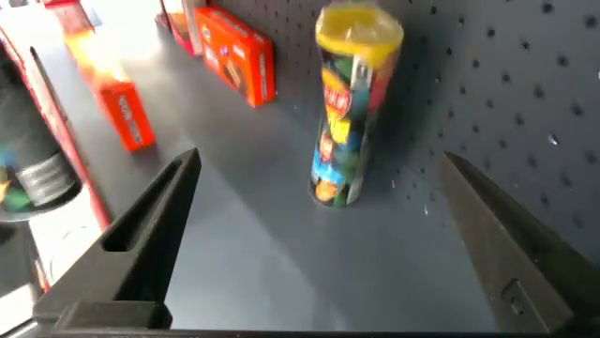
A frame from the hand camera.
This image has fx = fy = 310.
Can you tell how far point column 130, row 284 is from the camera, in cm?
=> 6.8 cm
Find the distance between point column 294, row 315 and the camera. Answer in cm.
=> 29.4 cm
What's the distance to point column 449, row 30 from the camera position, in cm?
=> 24.3 cm
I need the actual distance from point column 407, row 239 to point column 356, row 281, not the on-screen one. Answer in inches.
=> 3.1 in
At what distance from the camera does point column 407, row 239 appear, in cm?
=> 35.2 cm
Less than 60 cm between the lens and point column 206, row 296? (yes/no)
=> yes
